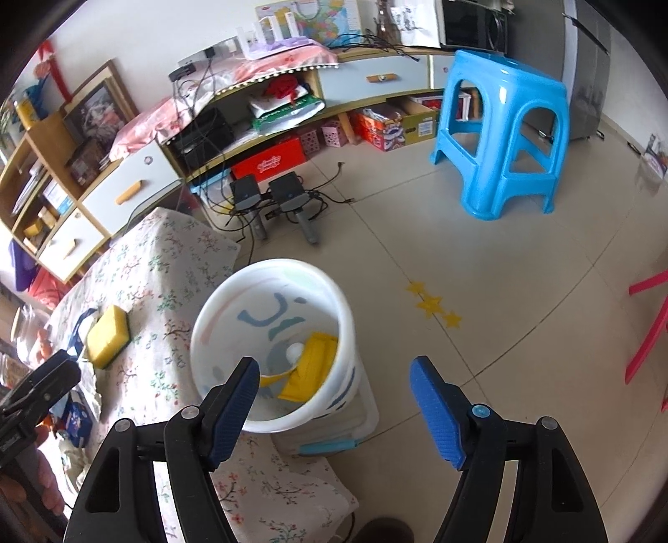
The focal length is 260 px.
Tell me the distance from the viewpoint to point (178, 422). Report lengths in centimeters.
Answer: 6.3
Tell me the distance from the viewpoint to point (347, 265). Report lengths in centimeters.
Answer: 65.4
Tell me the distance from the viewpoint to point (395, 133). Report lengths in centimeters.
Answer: 82.6
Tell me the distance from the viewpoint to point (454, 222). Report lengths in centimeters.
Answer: 66.4
